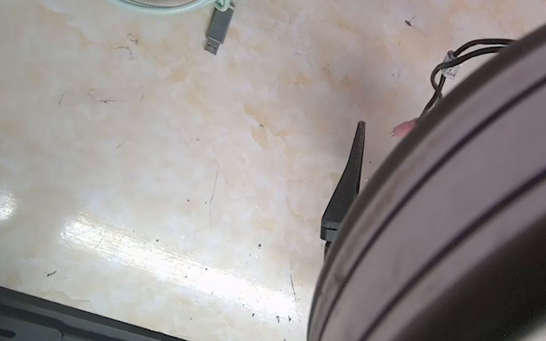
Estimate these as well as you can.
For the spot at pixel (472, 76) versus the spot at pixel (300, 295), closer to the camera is the spot at pixel (472, 76).
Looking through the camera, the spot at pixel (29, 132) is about 36.8 centimeters away.
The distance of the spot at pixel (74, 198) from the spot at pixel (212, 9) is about 21.0 centimeters.
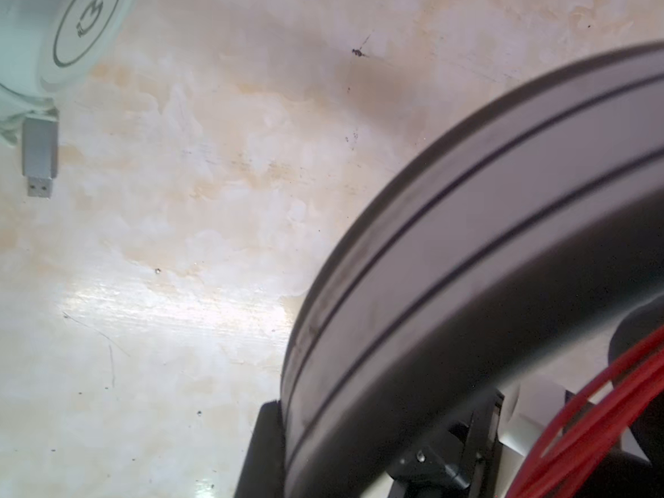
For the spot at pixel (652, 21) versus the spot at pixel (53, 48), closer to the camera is the spot at pixel (53, 48).
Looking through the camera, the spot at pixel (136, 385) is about 28.8 centimeters away.
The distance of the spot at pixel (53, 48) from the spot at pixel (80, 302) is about 16.7 centimeters.
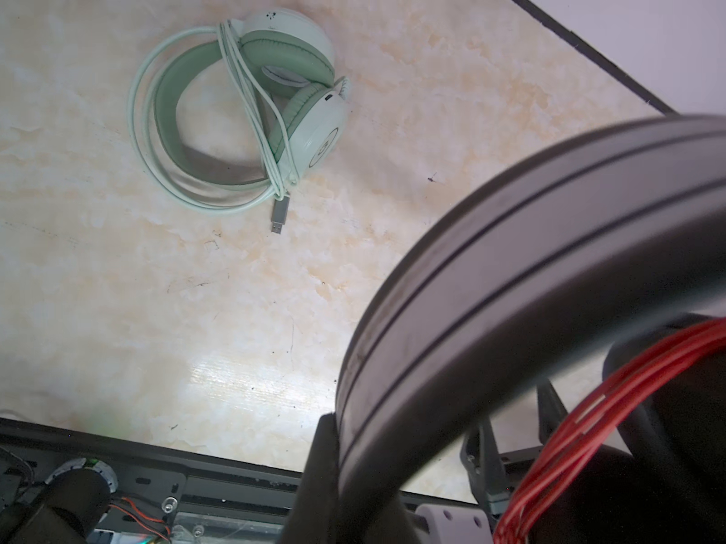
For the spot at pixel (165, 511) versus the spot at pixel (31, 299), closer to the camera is the spot at pixel (31, 299).
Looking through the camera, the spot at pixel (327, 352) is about 40.7 centimeters away.
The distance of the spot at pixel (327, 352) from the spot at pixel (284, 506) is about 19.3 centimeters.
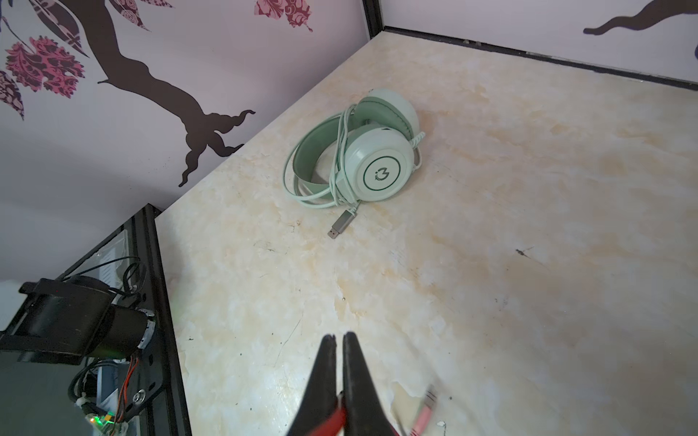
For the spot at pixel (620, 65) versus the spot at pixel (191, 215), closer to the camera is the spot at pixel (620, 65).
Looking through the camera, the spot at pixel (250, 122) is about 63.2 centimeters away.
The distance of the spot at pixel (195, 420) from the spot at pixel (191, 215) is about 33.7 centimeters.
